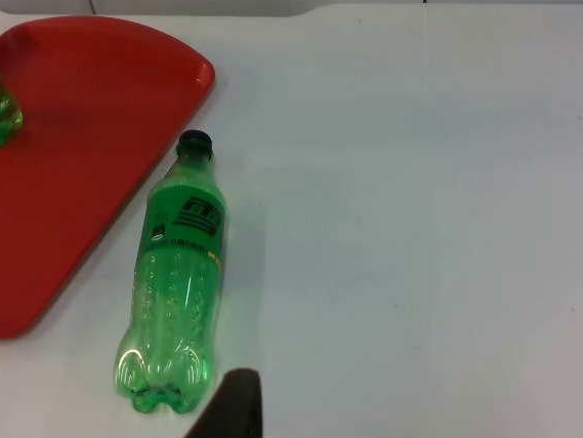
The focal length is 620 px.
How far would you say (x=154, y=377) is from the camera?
15.42 inches

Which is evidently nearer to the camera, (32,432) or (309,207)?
(32,432)

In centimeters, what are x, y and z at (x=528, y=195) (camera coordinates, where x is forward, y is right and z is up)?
(53.0, 19.8, 2.0)

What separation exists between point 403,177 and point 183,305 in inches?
9.29

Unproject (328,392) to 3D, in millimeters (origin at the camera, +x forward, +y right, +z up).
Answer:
(417, 25, -117)

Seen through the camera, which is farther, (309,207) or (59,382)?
(309,207)

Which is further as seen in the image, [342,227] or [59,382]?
[342,227]

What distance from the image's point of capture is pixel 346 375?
42.4 cm

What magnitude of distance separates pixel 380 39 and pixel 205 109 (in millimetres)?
213

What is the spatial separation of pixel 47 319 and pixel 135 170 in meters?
0.160

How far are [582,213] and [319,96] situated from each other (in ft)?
0.873

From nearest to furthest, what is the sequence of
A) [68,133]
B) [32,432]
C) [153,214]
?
1. [32,432]
2. [153,214]
3. [68,133]

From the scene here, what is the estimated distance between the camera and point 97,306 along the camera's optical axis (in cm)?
47.1

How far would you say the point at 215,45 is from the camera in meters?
0.696

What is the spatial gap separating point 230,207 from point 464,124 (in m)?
0.236

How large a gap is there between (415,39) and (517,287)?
332mm

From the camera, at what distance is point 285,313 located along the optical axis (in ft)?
1.511

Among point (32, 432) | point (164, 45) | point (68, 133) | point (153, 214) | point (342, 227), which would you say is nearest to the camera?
point (32, 432)

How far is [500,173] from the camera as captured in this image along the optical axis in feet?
1.798

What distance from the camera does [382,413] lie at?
40.5 cm

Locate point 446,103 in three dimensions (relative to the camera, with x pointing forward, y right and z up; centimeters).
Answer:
(61.5, 15.0, 11.2)

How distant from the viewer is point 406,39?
0.690m

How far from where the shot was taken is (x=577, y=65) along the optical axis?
25.45 inches
